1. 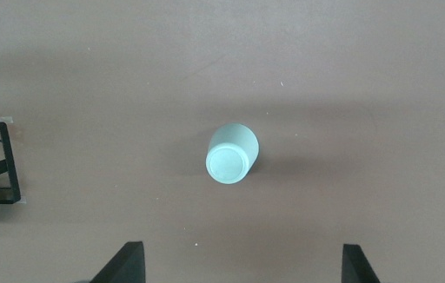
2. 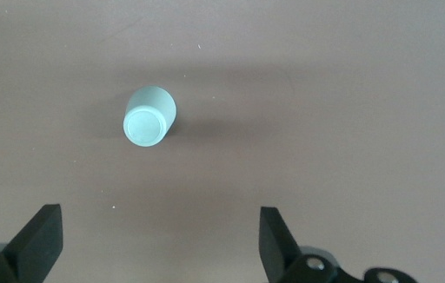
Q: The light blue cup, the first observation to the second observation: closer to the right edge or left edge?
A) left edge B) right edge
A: A)
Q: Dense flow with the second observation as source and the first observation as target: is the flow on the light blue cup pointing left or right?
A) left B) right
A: B)
